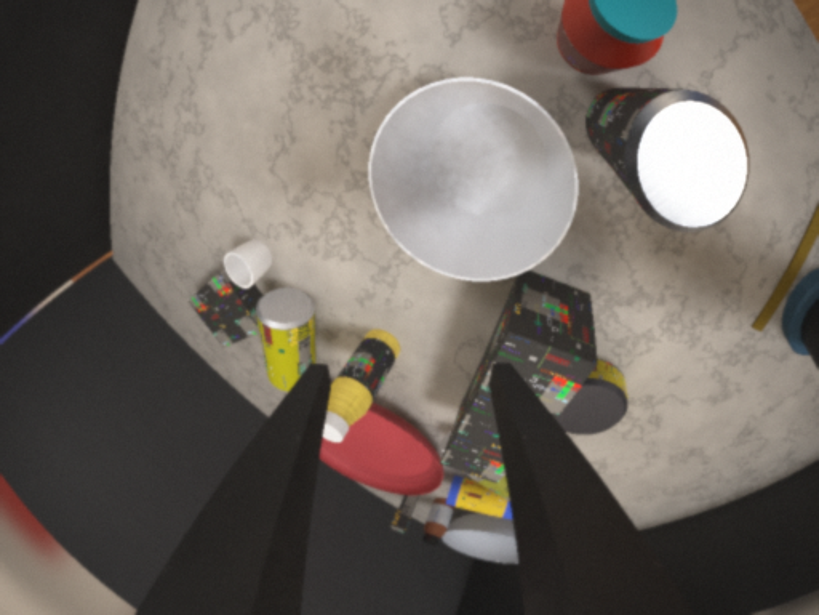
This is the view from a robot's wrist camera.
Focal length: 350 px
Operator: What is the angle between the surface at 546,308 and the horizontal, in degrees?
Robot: 90°.
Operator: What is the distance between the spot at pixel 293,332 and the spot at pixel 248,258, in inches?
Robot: 3.7 inches.
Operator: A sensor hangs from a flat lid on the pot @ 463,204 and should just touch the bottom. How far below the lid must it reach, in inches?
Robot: 2.8 inches.
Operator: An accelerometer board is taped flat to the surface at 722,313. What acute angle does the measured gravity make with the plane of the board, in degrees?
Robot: 90°.
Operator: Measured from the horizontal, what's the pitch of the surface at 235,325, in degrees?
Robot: 0°.
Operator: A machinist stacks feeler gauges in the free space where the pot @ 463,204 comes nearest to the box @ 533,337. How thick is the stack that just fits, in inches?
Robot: 1.2 inches.
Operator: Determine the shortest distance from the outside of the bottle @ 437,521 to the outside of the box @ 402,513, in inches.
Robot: 1.3 inches.
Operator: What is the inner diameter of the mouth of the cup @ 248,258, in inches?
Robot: 1.6 inches.
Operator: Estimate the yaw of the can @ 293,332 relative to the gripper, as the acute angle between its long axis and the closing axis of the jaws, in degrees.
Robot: 79°.
